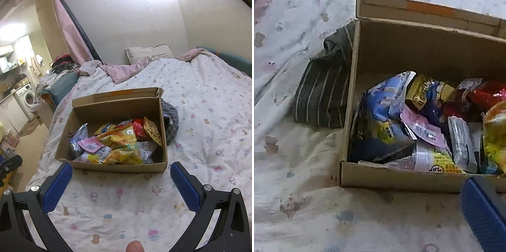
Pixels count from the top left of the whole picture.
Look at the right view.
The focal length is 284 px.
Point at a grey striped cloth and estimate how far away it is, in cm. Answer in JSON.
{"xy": [324, 85], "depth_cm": 39.1}
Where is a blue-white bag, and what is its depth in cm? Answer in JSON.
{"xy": [385, 108], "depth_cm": 28.7}
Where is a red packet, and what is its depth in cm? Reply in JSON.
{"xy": [490, 92], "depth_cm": 33.8}
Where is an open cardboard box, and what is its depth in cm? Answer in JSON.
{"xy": [452, 49], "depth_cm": 35.4}
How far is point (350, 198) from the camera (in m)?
0.30
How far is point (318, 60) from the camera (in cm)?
39.8
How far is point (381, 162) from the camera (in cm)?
29.0
